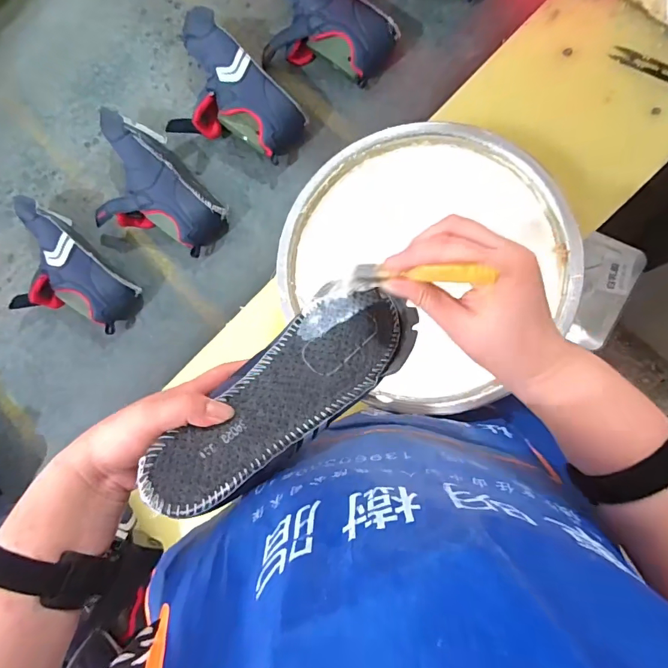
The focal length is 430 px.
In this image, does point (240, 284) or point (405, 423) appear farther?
point (240, 284)

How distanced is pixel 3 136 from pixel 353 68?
62.2 cm

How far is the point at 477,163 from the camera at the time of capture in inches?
21.07

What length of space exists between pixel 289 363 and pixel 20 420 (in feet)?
2.059

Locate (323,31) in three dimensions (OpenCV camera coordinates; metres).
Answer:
(-0.018, -0.451, 0.659)

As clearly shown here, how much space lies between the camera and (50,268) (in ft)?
2.094

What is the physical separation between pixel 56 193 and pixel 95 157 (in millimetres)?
95

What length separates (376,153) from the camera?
54.5 centimetres

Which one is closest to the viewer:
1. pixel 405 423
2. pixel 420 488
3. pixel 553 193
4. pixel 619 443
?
pixel 420 488

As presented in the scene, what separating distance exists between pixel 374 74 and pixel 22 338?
72.3 cm

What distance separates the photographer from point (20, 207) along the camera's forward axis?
2.123ft

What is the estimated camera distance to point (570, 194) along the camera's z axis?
23.95 inches

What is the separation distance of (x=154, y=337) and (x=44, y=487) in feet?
1.353

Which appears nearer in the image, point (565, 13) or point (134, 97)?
point (565, 13)

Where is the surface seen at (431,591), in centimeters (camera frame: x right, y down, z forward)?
(3.4, 9.0, 15.0)

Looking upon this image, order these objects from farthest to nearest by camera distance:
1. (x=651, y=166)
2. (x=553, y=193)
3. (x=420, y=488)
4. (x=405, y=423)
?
1. (x=651, y=166)
2. (x=553, y=193)
3. (x=405, y=423)
4. (x=420, y=488)

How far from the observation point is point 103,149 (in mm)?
727

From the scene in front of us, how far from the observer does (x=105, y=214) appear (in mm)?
675

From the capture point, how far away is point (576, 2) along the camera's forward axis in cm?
62.5

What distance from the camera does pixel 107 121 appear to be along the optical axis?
656mm

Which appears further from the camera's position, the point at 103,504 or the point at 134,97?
the point at 134,97

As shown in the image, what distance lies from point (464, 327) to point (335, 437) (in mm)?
149

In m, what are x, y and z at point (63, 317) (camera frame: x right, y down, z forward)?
(-0.465, -0.026, 0.717)
